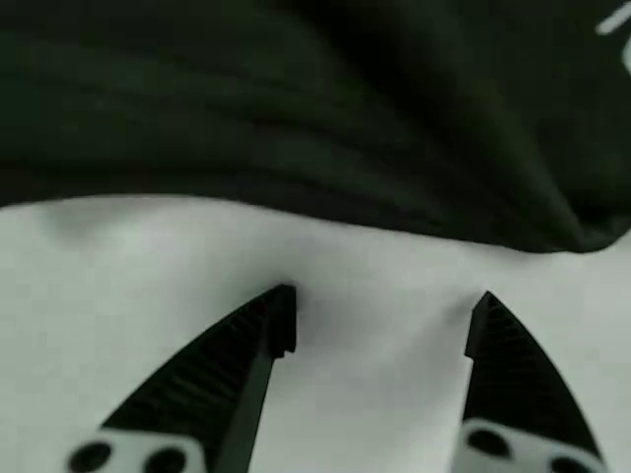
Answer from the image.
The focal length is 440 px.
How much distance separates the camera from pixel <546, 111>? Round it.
11 cm
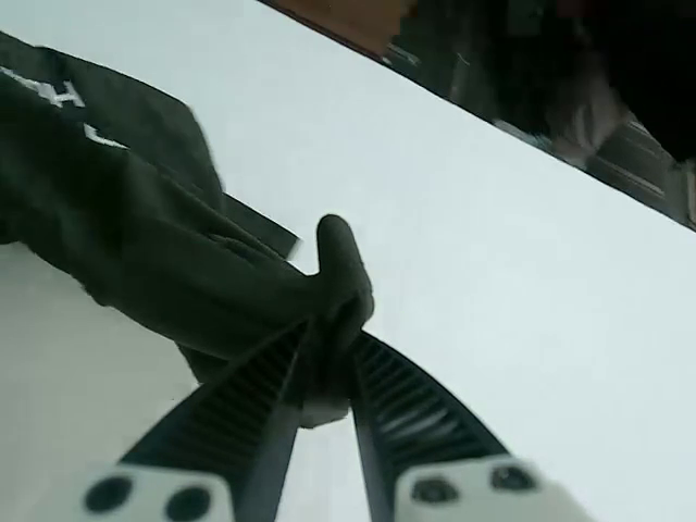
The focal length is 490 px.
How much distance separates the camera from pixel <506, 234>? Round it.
46 cm
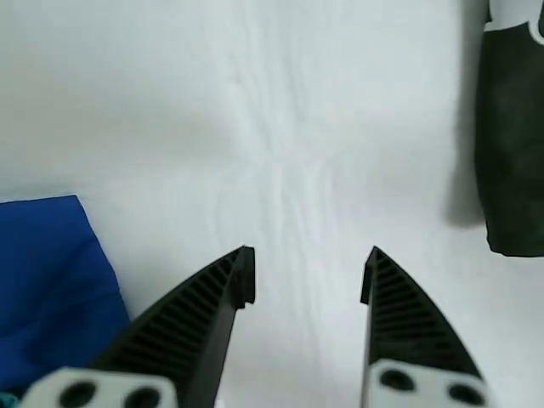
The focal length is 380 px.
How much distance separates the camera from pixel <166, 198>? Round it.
20 cm
